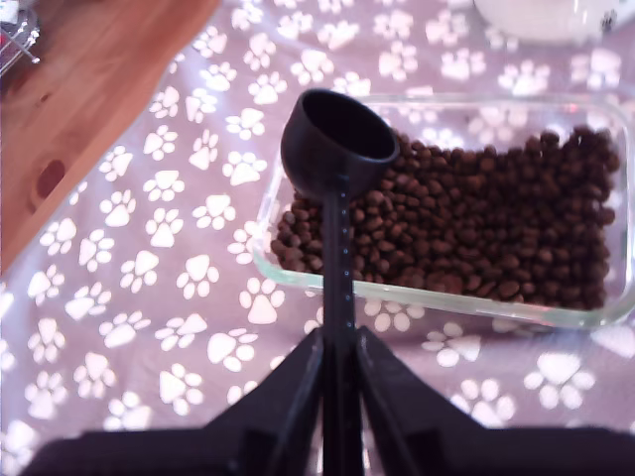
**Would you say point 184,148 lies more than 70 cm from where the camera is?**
nope

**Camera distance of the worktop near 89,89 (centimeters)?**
43.7 cm

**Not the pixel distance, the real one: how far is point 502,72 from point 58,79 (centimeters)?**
42.2 cm

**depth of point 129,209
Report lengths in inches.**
14.2 in

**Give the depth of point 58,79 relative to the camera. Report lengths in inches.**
18.0 in

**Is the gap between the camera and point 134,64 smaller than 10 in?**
nope

